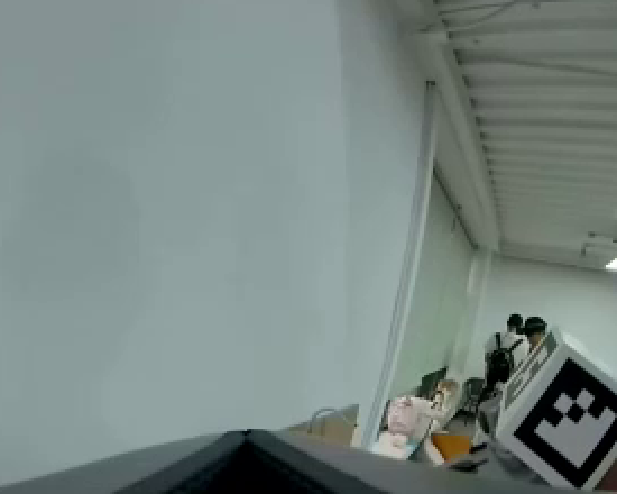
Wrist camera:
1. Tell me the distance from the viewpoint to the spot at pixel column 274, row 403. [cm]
About 89.9 cm.
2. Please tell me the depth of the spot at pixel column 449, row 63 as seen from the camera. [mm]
1746 mm from the camera.
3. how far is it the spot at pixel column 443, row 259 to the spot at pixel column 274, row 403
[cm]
Approximately 282.9 cm.
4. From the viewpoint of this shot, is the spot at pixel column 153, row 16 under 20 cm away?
nope
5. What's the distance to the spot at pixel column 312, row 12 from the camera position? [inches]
Depth: 34.9 in.
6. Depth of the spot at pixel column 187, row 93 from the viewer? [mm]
About 576 mm from the camera.
